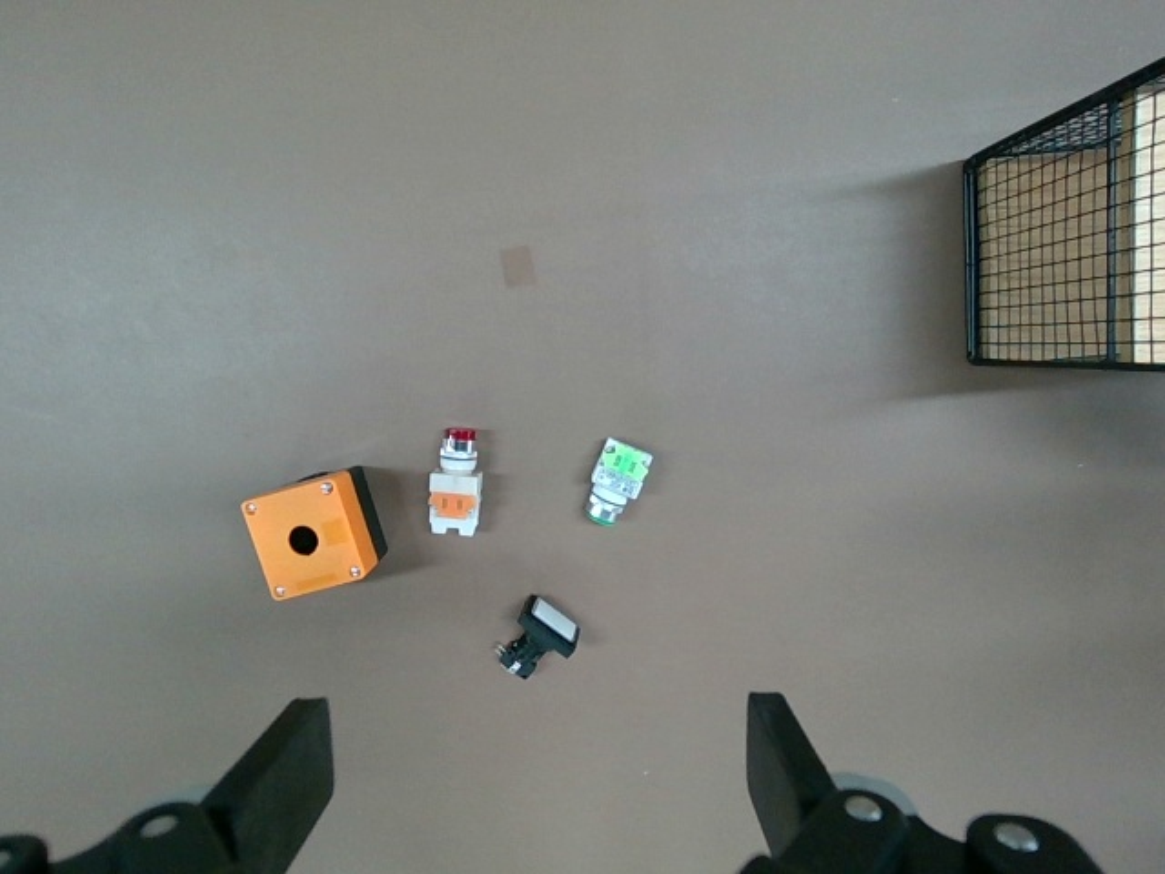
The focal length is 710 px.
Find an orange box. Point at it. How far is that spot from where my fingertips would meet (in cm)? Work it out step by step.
Where the fingertips would meet: pixel (543, 711), depth ≈ 16.4 cm
Orange box: pixel (317, 536), depth ≈ 51.5 cm
Ahead = object depth - fingertip depth = 51.5 - 16.4 = 35.1 cm
Right of the fingertips ≈ -18.8 cm
Down from the fingertips ≈ 0.5 cm
Straight-line distance = √(ahead² + right² + down²) = √(35.1² + (-18.8)² + 0.5²) = 39.8 cm
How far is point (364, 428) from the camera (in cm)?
55.9
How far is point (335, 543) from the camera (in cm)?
50.6
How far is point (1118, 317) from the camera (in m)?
0.405
